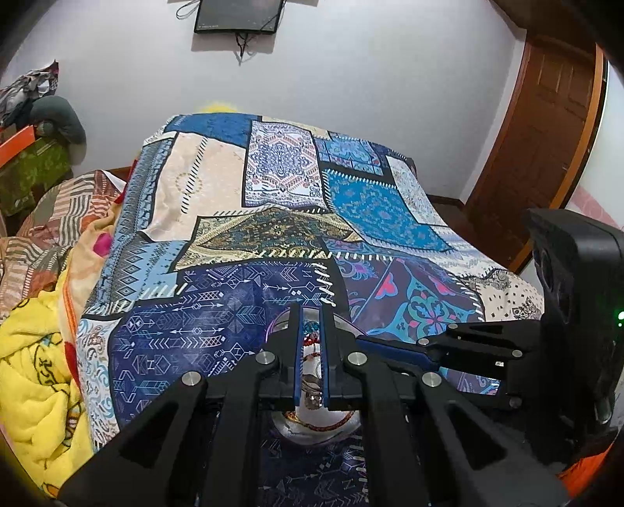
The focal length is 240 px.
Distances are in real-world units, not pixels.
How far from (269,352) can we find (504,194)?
7.108ft

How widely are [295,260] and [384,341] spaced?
0.396ft

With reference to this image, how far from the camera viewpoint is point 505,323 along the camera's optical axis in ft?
0.410

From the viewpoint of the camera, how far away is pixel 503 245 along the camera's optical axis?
1.484 meters

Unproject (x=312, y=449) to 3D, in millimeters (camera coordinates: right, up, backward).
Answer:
(-1, -141, -128)

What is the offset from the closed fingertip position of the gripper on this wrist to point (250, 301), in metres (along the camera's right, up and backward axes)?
(-0.051, -0.006, -0.056)

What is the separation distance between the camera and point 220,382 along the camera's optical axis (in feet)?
0.220

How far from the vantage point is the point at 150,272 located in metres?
0.203

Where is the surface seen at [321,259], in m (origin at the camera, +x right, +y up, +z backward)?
(0.009, -0.009, -0.242)

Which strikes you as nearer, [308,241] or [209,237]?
[308,241]

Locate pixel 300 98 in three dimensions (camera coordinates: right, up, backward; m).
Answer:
(-0.066, 0.831, -1.115)

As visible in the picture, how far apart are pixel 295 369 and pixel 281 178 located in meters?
0.460

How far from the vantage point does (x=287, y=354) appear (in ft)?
0.271

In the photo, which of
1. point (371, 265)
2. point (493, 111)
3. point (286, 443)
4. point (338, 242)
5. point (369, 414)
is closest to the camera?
point (369, 414)

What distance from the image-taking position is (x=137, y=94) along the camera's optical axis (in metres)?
0.792

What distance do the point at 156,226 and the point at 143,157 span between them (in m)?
0.211

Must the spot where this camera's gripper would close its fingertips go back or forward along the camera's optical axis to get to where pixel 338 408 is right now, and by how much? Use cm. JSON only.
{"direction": "back", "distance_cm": 6.4}

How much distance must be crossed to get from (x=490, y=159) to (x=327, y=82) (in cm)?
155.1

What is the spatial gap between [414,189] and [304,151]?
339mm

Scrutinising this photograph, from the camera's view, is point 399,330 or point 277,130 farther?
point 277,130

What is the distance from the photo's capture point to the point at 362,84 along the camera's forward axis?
43.68 inches

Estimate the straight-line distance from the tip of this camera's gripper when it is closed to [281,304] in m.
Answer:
0.071

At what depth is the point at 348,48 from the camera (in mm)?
939

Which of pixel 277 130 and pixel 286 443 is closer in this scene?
pixel 286 443

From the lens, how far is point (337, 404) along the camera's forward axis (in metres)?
0.066

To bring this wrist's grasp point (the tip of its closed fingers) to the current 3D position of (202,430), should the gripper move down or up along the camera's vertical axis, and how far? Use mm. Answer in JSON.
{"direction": "down", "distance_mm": 20}

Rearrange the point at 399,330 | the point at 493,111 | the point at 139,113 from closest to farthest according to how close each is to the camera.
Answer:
the point at 399,330 → the point at 139,113 → the point at 493,111
